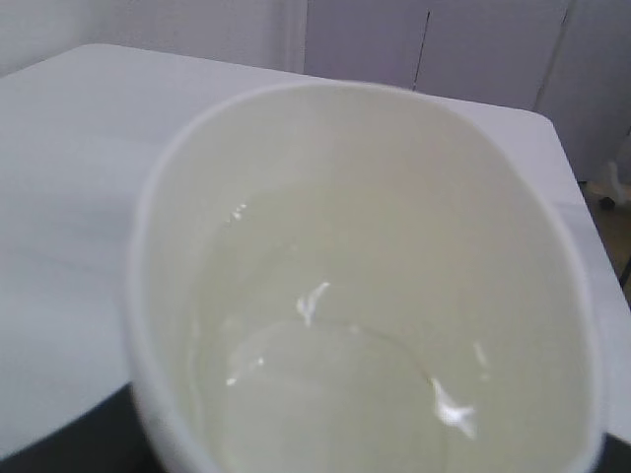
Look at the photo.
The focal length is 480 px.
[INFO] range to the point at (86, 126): 46.3 cm.
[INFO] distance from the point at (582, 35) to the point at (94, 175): 159.6 cm.
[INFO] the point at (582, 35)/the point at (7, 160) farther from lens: The point at (582, 35).
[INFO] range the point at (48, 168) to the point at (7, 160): 3.7 cm.
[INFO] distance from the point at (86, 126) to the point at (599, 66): 162.6 cm.
